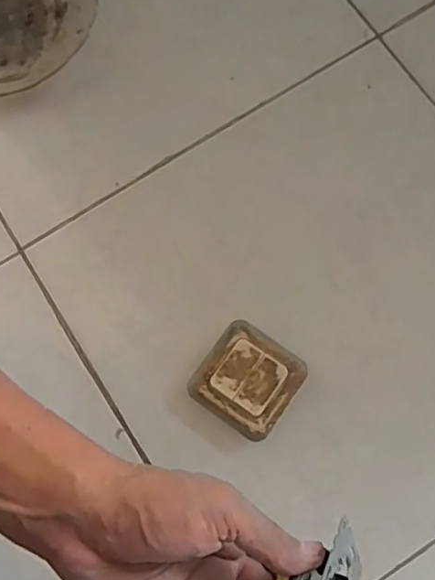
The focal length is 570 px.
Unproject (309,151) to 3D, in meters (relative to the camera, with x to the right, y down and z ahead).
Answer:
(0.087, -0.131, 0.542)

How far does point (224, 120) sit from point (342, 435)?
0.314 meters

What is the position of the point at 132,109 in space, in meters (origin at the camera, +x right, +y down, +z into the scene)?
(-0.081, -0.173, 0.556)

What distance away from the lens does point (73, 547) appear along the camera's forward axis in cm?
26.0

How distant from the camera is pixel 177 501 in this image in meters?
0.258

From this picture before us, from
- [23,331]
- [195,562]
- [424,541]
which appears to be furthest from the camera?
[23,331]

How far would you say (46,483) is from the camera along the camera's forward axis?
0.855 feet

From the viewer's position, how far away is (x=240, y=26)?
0.575 meters

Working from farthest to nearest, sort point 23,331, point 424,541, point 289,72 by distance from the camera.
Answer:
point 289,72 > point 23,331 > point 424,541

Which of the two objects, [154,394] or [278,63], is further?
[278,63]

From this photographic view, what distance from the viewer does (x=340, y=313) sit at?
1.648 ft

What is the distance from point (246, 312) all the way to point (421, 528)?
22.9 cm

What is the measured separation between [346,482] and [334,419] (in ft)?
0.169

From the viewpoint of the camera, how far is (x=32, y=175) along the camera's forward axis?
21.50 inches

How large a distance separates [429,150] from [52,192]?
35.8 cm

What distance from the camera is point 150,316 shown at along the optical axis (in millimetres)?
508

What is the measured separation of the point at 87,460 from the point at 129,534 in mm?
40

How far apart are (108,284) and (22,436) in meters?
0.264

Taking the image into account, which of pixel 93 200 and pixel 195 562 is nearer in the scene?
pixel 195 562

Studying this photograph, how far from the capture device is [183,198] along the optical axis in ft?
1.759

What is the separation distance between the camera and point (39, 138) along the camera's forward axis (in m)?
0.553

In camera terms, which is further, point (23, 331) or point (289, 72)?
point (289, 72)

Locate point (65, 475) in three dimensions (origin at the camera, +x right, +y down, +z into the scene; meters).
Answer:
(-0.071, 0.086, 0.262)
